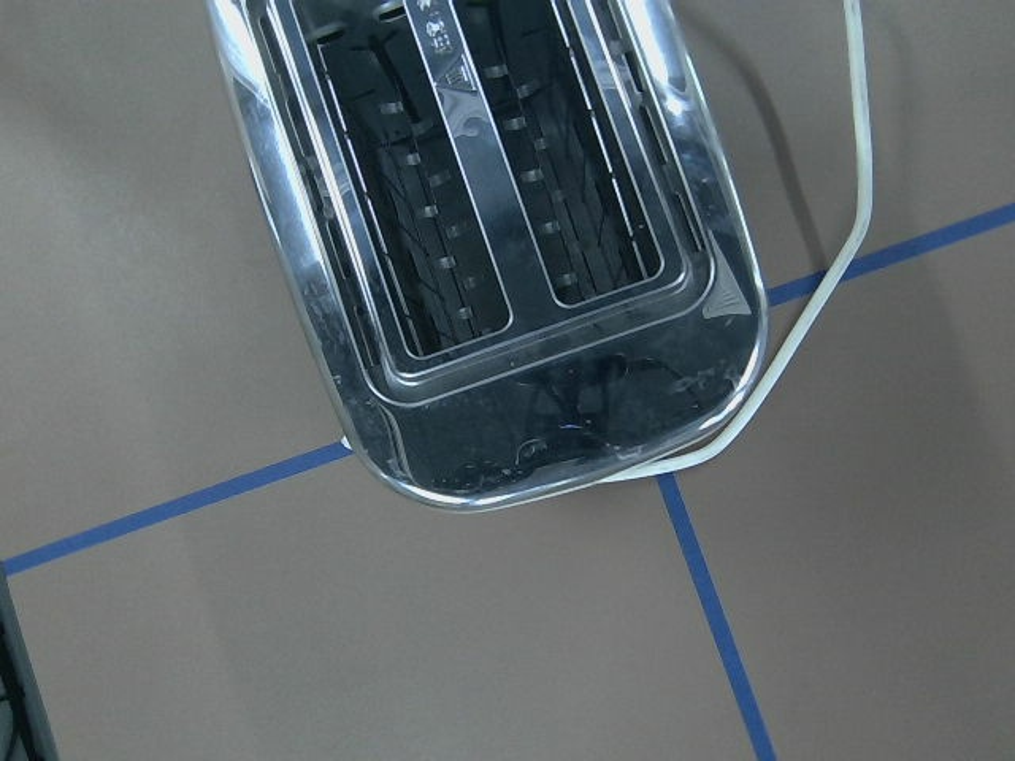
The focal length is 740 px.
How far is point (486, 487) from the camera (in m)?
0.248
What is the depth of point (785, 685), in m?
0.412
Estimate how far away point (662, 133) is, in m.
0.250
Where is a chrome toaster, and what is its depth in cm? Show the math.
Location: (495, 183)
Edge pixels: (287, 275), (719, 146)
Size in the image = √((719 - 287)² + (275 - 146)²) = 451 px
True size ≈ 15.5 cm
Distance = focal length × true size / size in the image = 740 × 15.5 / 451 = 25.4 cm
